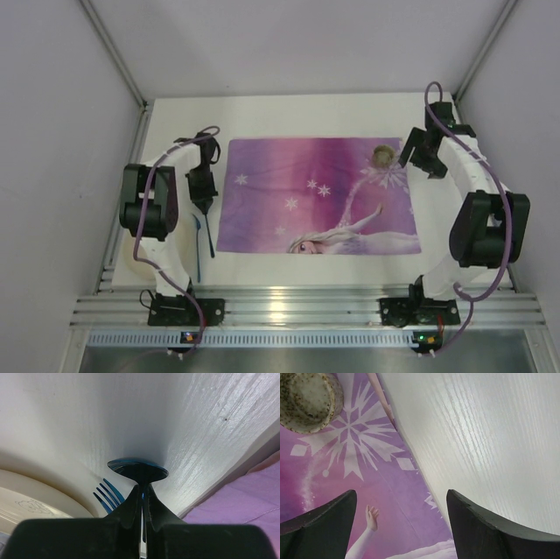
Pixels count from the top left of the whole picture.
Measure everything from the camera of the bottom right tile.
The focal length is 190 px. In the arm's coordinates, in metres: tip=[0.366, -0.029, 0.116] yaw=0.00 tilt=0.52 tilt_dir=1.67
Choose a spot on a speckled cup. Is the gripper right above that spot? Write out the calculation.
Speckled cup: at (299, 393)
Where the gripper would land: (406, 456)
Gap right in the picture: about -0.120 m
Gap up in the picture: about 0.074 m
Picture right, in the arm's axes = (cos(yaw), sin(yaw)) = (cos(0.00), sin(0.00)) = (1.000, 0.000)
Picture up, in the arm's axes = (-sin(yaw), cos(yaw)) = (0.000, 1.000)
Move = gap right * picture right + gap up * picture up = -0.120 * (1.000, 0.000) + 0.074 * (0.000, 1.000) = (-0.120, 0.074) m
New position = tip + move = (0.366, -0.029) + (-0.120, 0.074) = (0.246, 0.045) m
Distance to move = sqrt((-0.120)^2 + 0.074^2) = 0.141 m
Lined up (within 0.02 m)? 0.141 >= 0.02, so no
